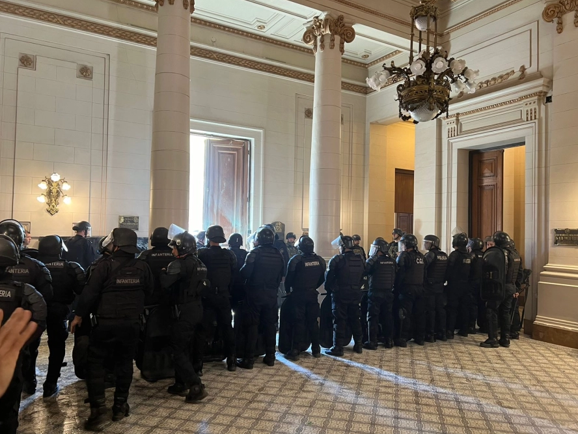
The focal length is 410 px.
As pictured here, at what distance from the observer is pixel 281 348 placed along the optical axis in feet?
19.4

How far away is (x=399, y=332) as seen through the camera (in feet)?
21.6

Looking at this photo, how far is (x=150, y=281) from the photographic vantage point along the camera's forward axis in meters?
4.05

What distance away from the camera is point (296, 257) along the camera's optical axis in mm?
5822

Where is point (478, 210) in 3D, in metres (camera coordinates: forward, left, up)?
(10.23, -4.70, 0.17)

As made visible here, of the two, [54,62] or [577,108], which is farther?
[54,62]

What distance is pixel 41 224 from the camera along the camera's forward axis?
8781 millimetres

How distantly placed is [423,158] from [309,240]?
247 inches

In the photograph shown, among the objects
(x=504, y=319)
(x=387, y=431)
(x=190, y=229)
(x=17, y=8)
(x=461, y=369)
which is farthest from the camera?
(x=190, y=229)

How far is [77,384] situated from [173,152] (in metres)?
3.67

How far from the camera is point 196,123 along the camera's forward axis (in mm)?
10588

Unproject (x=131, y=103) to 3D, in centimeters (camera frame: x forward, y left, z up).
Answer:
(982, 376, 269)

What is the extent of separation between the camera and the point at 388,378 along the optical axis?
16.7ft

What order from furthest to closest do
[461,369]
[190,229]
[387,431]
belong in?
[190,229] > [461,369] > [387,431]

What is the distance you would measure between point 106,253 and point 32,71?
22.5ft

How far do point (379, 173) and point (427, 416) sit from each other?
32.7 ft

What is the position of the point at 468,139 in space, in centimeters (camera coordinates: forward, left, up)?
(975, -423, 182)

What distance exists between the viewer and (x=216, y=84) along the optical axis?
428 inches

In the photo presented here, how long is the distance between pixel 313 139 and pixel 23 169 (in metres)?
6.18

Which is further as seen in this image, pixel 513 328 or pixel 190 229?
pixel 190 229

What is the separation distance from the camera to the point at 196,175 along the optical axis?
11.1m

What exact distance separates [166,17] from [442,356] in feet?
22.9

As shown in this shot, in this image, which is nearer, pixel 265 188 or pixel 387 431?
pixel 387 431
